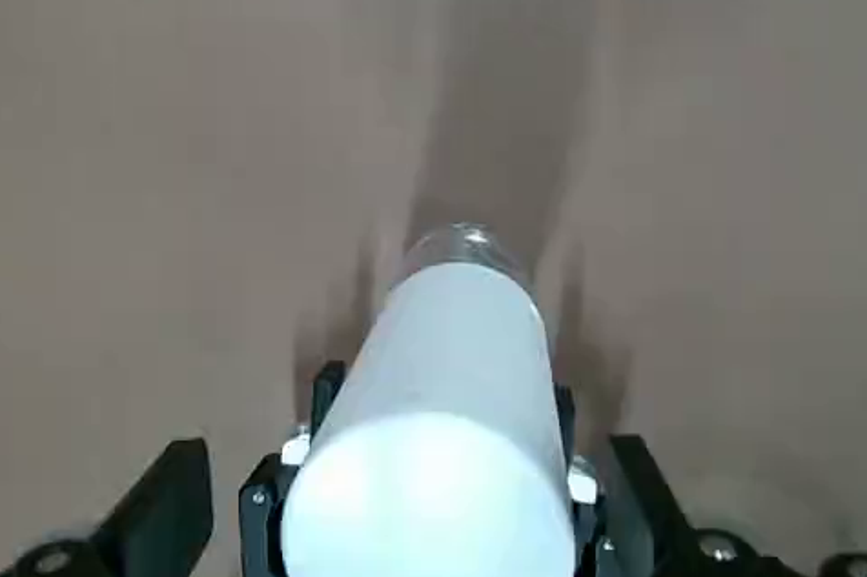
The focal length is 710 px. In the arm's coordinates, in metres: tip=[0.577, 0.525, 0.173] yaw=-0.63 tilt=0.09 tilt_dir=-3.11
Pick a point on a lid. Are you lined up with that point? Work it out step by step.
Lid: at (432, 483)
Going straight down, the gripper lands at: (413, 442)
Gap right in the image ≈ 0.006 m
Gap up in the image ≈ 0.005 m (as if seen from straight overhead; perspective puts the point's pixel below the landing spot)
Image right, in the arm's axes = (cos(yaw), sin(yaw)) = (cos(-0.63), sin(-0.63)) = (0.808, -0.589)
Image up, in the arm's axes = (-sin(yaw), cos(yaw)) = (0.589, 0.808)
Move = gap right * image right + gap up * image up = 0.006 * (0.808, -0.589) + 0.005 * (0.589, 0.808) = (0.008, 0.001) m
New position = tip + move = (0.577, 0.525) + (0.008, 0.001) = (0.585, 0.526) m
Distance to move = sqrt(0.008^2 + 0.001^2) = 0.008 m
Lined up (within 0.02 m)? 0.008 < 0.02, so yes
